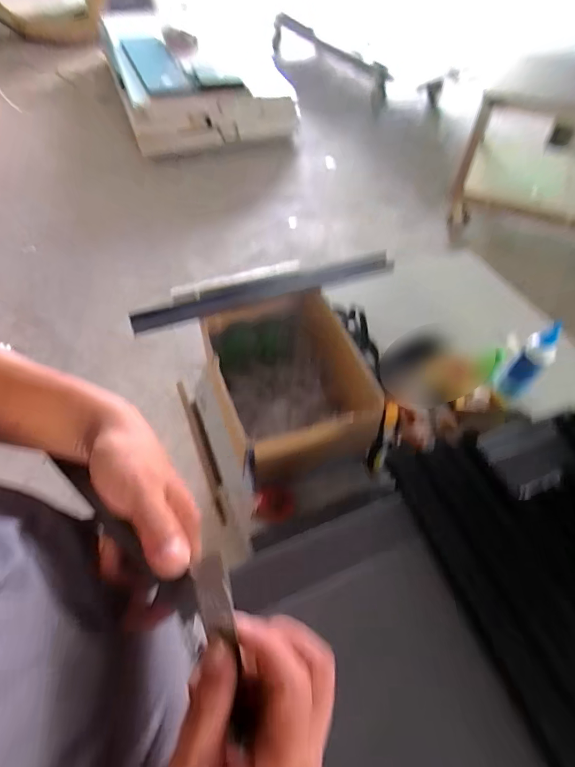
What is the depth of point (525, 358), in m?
0.784
